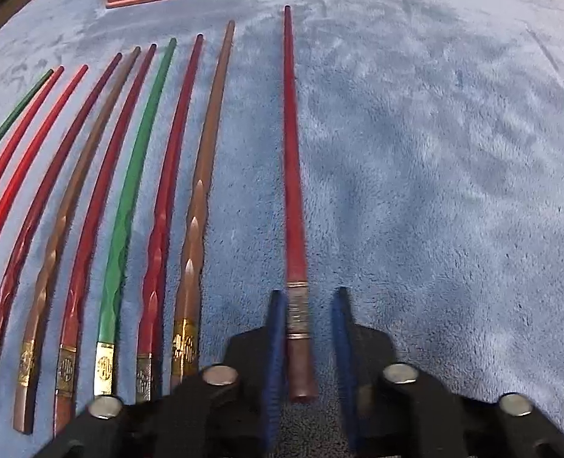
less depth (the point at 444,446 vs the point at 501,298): point at 444,446
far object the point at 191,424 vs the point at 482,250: point at 482,250
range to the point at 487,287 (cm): 12.0
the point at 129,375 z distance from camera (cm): 12.1
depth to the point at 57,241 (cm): 14.8
